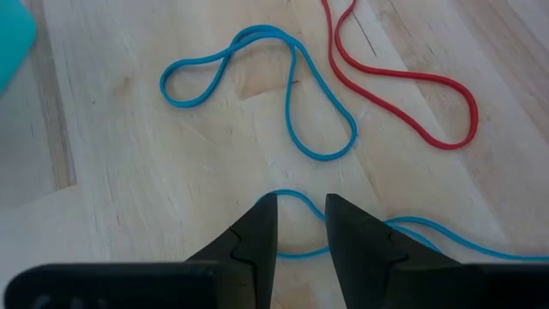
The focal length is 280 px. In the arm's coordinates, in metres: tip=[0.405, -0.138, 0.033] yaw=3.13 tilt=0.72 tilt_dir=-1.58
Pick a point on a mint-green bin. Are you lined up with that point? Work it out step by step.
Mint-green bin: pixel (18, 27)
Spot straight below the gripper: (299, 213)
Offset right in the picture ≈ -0.145 m
Offset up in the picture ≈ 0.095 m
Picture right, in the arm's axes = (cos(yaw), sin(yaw)) = (cos(3.13), sin(3.13)) = (-1.000, 0.012)
Picture up, in the arm's axes = (-sin(yaw), cos(yaw)) = (-0.012, -1.000)
Move = offset right × picture right + offset up × picture up = -0.145 × (-1.000, 0.012) + 0.095 × (-0.012, -1.000) = (0.144, -0.097) m
Goal = tip + move = (0.405, -0.138) + (0.144, -0.097) = (0.549, -0.235) m
Distance to move = √(0.144² + (-0.097)²) = 0.174 m
Lined up (within 0.02 m)? 0.174 ≥ 0.02, so no
